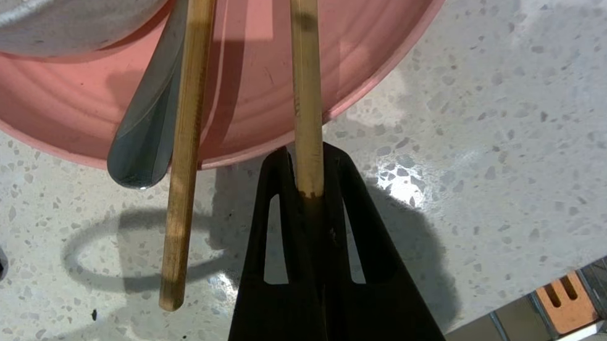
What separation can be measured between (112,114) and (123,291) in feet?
0.233

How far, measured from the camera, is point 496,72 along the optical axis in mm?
149

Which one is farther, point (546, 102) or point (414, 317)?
point (546, 102)

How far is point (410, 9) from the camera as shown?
131mm

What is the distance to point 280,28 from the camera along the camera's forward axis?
0.150 meters

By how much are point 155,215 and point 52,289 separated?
5.5 centimetres

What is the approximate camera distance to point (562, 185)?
14.8 cm

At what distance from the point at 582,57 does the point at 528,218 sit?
0.060 m

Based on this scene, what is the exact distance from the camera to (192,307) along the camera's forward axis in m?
0.155

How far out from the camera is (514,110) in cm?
14.9

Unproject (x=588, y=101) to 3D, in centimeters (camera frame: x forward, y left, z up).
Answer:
(14.8, -10.1, 2.4)

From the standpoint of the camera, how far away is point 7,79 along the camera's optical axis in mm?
143

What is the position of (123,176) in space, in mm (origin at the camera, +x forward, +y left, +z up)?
(126, 58, -2)

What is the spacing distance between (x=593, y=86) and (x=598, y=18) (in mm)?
24

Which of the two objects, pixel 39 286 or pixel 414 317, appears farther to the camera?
pixel 39 286

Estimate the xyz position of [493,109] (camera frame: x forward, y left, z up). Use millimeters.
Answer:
(149, -68, 22)

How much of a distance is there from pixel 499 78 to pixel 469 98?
1.3 centimetres

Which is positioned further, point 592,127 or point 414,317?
point 592,127

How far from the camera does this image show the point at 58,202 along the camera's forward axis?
6.11 inches

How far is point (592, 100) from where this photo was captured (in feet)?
0.484

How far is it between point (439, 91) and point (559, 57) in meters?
0.043
